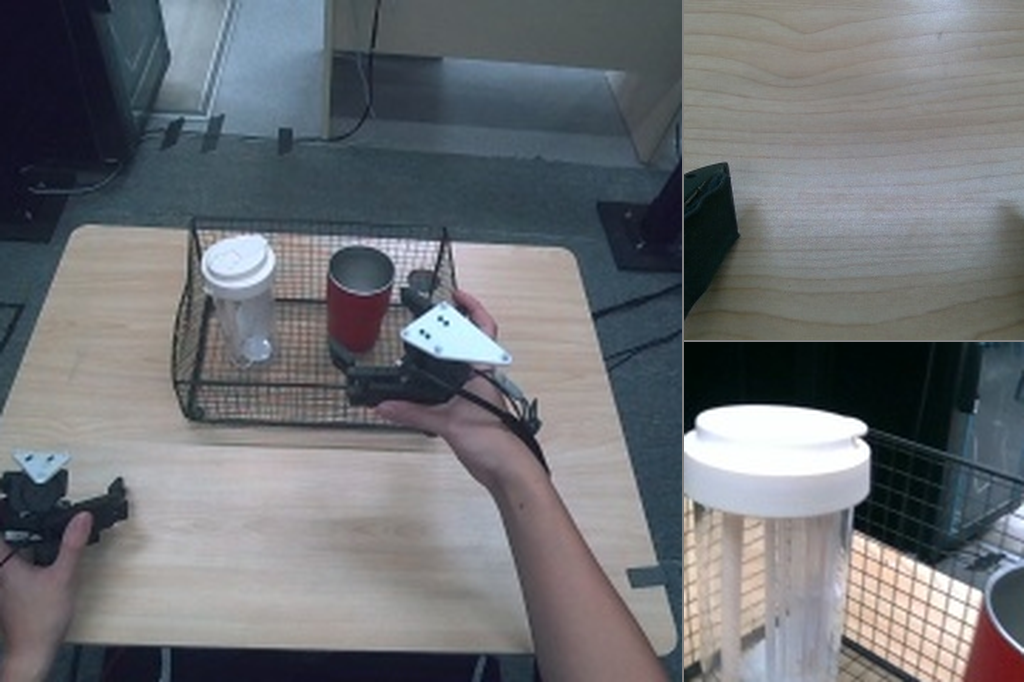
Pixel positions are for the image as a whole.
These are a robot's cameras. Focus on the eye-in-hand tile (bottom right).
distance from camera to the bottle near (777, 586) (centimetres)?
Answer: Approx. 25 cm.
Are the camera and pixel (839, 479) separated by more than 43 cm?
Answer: No.
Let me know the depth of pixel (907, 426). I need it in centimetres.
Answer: Approx. 143 cm.
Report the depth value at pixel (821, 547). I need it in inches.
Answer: Approx. 10 in.
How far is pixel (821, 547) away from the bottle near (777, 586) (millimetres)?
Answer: Approx. 26 mm.
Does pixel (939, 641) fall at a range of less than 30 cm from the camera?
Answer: No.
